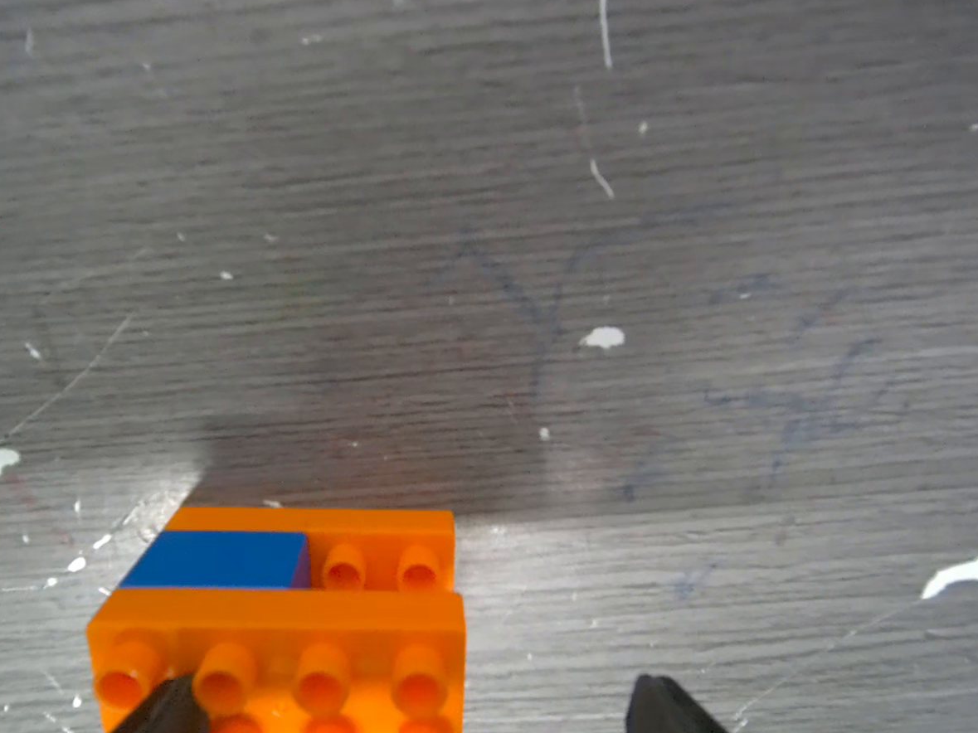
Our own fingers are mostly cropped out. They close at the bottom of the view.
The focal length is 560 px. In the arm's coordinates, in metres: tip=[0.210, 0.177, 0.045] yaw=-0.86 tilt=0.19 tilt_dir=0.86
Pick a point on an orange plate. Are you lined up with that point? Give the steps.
Orange plate: pixel (155, 632)
Going straight down, the gripper lands at: (439, 702)
Offset right in the image ≈ -0.044 m
Offset up in the image ≈ 0.017 m
Image right, in the arm's axes = (cos(yaw), sin(yaw)) = (cos(-0.86), sin(-0.86)) = (0.652, -0.758)
Image up, in the arm's axes = (-sin(yaw), cos(yaw)) = (0.758, 0.652)
Move = offset right × image right + offset up × image up = -0.044 × (0.652, -0.758) + 0.017 × (0.758, 0.652) = (-0.016, 0.044) m
Goal = tip + move = (0.210, 0.177) + (-0.016, 0.044) = (0.194, 0.221) m
Length of the move = √((-0.016)² + 0.044²) = 0.047 m
Lined up (within 0.02 m)? 0.047 ≥ 0.02, so no
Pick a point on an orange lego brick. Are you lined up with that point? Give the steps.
Orange lego brick: pixel (371, 549)
Going straight down, the gripper lands at: (439, 702)
Offset right in the image ≈ -0.015 m
Offset up in the image ≈ 0.015 m
Image right, in the arm's axes = (cos(yaw), sin(yaw)) = (cos(-0.86), sin(-0.86)) = (0.652, -0.758)
Image up, in the arm's axes = (-sin(yaw), cos(yaw)) = (0.758, 0.652)
Move = offset right × image right + offset up × image up = -0.015 × (0.652, -0.758) + 0.015 × (0.758, 0.652) = (0.002, 0.021) m
Goal = tip + move = (0.210, 0.177) + (0.002, 0.021) = (0.212, 0.198) m
Length of the move = √(0.002² + 0.021²) = 0.021 m
Lined up (within 0.02 m)? 0.021 ≥ 0.02, so no
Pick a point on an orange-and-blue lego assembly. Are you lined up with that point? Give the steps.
Orange-and-blue lego assembly: pixel (321, 659)
Going straight down, the gripper lands at: (439, 702)
Offset right in the image ≈ -0.018 m
Offset up in the image ≈ 0.014 m
Image right, in the arm's axes = (cos(yaw), sin(yaw)) = (cos(-0.86), sin(-0.86)) = (0.652, -0.758)
Image up, in the arm's axes = (-sin(yaw), cos(yaw)) = (0.758, 0.652)
Move = offset right × image right + offset up × image up = -0.018 × (0.652, -0.758) + 0.014 × (0.758, 0.652) = (-0.001, 0.023) m
Goal = tip + move = (0.210, 0.177) + (-0.001, 0.023) = (0.209, 0.200) m
Length of the move = √((-0.001)² + 0.023²) = 0.023 m
Lined up (within 0.02 m)? 0.023 ≥ 0.02, so no
